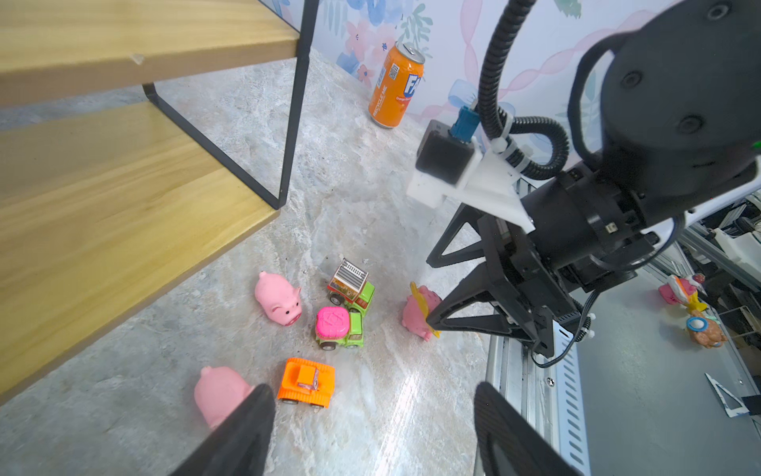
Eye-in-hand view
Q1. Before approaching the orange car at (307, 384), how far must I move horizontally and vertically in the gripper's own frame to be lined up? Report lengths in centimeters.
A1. 4.8 cm left / 9.0 cm down

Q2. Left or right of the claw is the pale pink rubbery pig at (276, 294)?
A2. left

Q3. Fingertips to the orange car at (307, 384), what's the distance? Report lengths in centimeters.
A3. 12.6 cm

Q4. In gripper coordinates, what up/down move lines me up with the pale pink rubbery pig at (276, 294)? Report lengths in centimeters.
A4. 5.5 cm down

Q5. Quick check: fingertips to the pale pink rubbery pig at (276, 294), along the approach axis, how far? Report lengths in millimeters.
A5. 130 mm

